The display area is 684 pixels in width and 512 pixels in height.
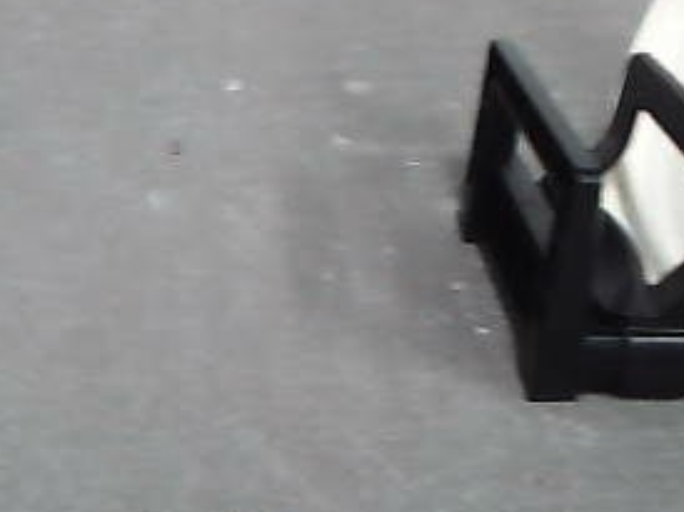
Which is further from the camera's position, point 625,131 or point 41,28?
point 41,28

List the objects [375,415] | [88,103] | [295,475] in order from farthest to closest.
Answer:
[88,103], [375,415], [295,475]

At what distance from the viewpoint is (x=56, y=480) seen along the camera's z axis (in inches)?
12.27

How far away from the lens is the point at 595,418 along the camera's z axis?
36.4cm

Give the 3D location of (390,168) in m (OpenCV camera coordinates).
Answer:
(0.021, -0.039, 0.513)

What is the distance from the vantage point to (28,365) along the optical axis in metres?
0.36

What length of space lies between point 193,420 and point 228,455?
19 millimetres

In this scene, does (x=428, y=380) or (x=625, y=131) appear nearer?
(x=428, y=380)

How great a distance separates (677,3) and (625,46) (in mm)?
222

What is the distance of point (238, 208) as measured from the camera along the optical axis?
1.533 feet

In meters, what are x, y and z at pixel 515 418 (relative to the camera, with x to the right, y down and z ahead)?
(0.054, 0.051, 0.360)

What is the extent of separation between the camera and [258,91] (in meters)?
0.58

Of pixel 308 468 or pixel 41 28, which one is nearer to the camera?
pixel 308 468

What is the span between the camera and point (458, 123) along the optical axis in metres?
0.56

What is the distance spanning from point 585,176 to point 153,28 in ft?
1.25

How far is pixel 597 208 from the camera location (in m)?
0.34

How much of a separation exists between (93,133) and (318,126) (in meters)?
0.11

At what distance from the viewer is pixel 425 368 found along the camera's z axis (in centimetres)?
37.9

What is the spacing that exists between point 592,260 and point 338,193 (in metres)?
0.16

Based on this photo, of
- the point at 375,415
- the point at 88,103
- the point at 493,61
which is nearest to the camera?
the point at 375,415

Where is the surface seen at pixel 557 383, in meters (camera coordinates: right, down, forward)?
(0.069, 0.041, 0.368)

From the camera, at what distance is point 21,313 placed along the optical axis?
38.5 centimetres

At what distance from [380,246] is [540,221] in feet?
0.27
